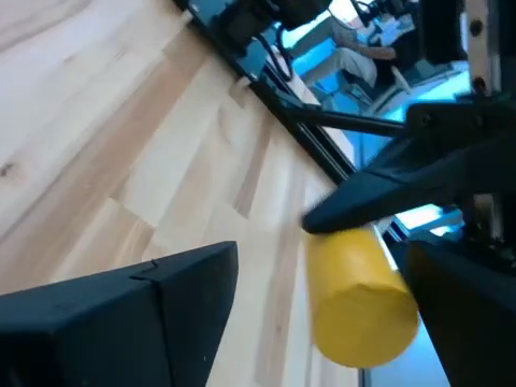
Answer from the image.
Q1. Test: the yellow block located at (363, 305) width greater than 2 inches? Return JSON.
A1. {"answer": false}

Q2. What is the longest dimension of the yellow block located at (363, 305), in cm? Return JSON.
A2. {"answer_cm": 4.4}

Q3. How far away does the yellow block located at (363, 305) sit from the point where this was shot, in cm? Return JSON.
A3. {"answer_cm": 9.9}

